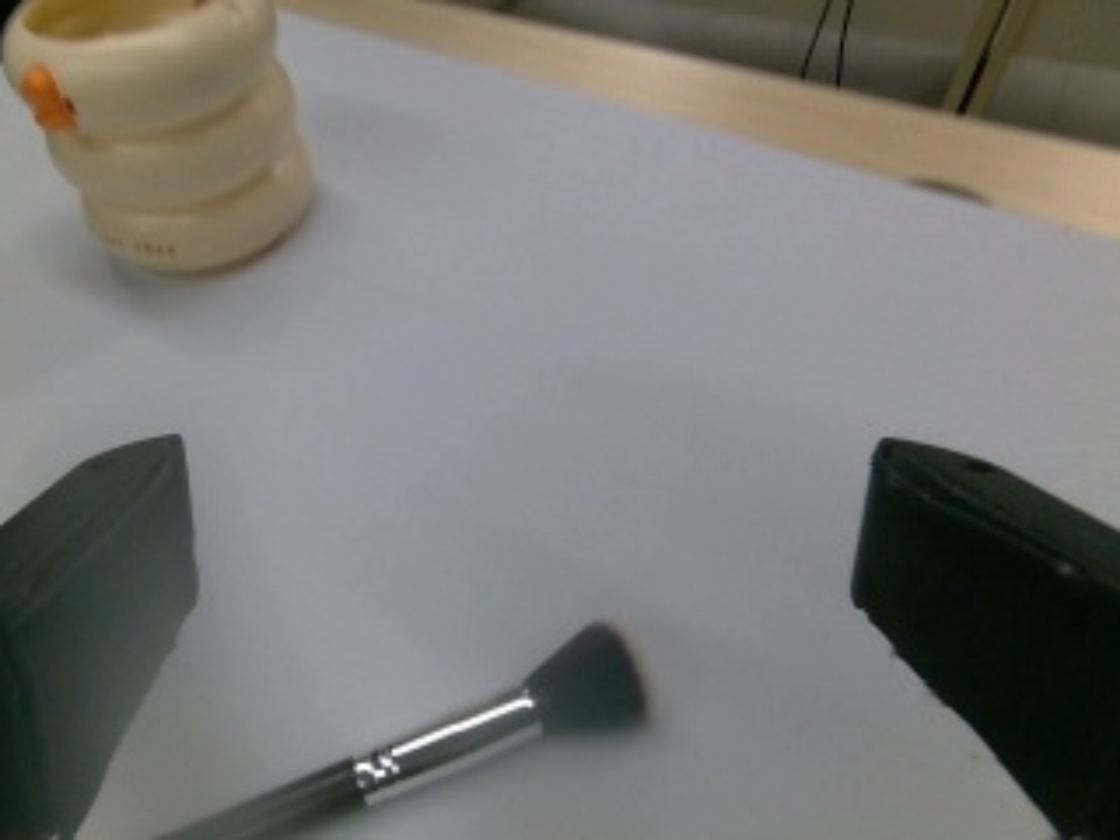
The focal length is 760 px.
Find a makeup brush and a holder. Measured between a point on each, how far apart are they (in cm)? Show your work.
Makeup brush: at (484, 726), depth ~ 18.6 cm
Holder: at (169, 134), depth ~ 27.7 cm
Gap in the image plane ~ 21.1 cm
Depth gap = 27.7 - 18.6 = 9.1 cm
Total distance = sqrt(gap in the image plane**2 + depth gap**2) = sqrt(21.1**2 + 9.1**2) = 23.0 cm
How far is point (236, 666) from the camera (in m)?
0.211
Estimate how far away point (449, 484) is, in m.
0.243
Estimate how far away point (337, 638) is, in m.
0.214
